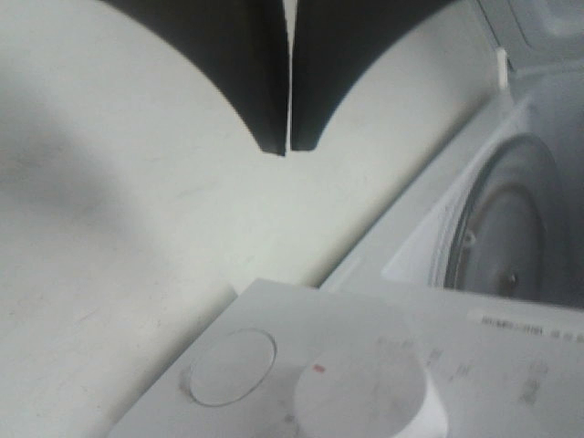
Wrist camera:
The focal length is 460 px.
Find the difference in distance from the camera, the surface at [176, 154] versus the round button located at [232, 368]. Approx. 3.1 cm.
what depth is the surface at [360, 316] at Approx. 16.1 cm.
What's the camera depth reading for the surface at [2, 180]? Approx. 15.0 cm.
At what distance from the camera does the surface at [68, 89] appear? Approx. 16.2 cm.
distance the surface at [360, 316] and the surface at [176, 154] Approx. 10.3 cm.
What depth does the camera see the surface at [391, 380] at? Approx. 11.5 cm.
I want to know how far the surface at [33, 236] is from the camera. Approx. 15.8 cm.
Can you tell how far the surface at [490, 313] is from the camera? Approx. 14.2 cm.
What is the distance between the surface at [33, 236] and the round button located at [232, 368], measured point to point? Approx. 8.2 cm.
